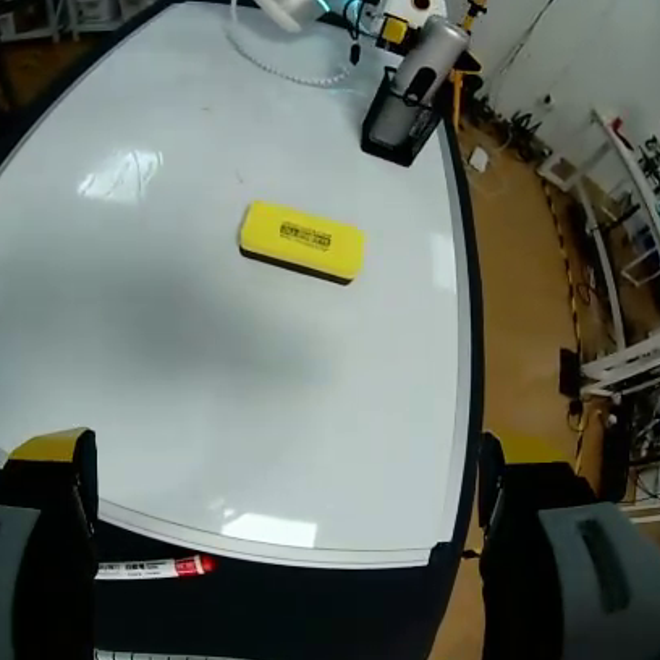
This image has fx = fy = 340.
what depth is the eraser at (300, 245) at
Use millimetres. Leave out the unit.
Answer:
295
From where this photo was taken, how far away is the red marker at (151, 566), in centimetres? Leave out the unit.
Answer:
18.0
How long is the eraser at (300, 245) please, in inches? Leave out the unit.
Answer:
4.4
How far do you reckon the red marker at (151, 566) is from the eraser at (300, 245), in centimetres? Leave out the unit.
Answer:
29.9
